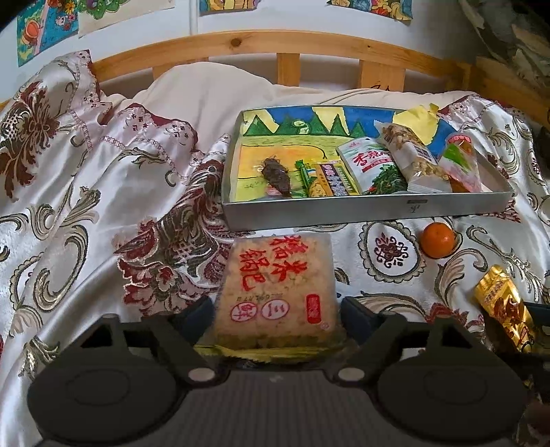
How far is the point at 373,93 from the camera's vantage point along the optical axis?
427mm

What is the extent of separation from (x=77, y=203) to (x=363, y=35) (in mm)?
659

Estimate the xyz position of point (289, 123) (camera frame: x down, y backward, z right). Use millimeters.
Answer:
(-189, -387, 21)

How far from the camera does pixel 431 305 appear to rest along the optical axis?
15.3 centimetres

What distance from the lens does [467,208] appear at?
228 millimetres

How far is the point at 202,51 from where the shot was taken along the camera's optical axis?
0.39 meters

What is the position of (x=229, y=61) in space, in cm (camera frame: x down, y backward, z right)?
(-36.3, -42.2, -9.8)

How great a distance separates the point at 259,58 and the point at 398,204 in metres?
0.42

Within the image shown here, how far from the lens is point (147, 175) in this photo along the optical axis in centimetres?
24.8

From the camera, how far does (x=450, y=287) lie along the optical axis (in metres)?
0.17

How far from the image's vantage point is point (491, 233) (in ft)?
0.64

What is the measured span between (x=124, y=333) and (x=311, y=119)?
405 millimetres

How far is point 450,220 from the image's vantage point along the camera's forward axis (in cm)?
23.7

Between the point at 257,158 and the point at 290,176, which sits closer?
the point at 290,176

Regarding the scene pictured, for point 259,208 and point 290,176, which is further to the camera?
point 290,176

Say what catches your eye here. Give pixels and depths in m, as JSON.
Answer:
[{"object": "rice-cracker pack", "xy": [278, 292], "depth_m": 0.146}, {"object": "wooden headboard", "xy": [241, 43], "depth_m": 0.395}, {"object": "grey tray", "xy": [361, 208], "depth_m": 0.226}]

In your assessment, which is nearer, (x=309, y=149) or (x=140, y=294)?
(x=140, y=294)

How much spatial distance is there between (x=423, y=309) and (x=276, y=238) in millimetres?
122
